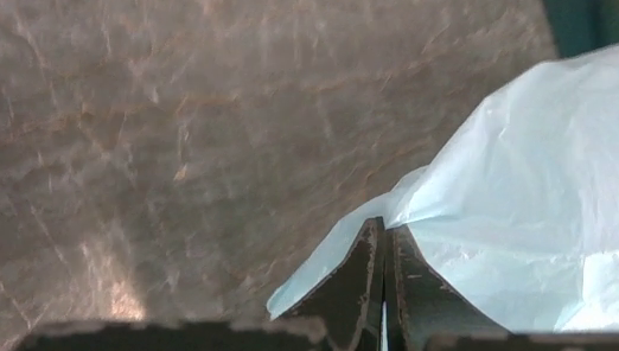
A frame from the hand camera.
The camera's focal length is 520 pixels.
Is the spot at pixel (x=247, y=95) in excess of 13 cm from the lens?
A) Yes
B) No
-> A
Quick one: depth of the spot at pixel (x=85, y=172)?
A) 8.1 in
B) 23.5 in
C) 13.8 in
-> A
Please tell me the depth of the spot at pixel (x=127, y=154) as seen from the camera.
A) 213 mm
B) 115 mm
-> A
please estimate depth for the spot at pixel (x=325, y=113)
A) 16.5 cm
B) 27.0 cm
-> B
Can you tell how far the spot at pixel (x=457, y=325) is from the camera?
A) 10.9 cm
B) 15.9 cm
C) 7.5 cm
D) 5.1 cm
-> C
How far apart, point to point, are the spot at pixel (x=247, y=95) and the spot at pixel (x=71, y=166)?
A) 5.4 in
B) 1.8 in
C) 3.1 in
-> C
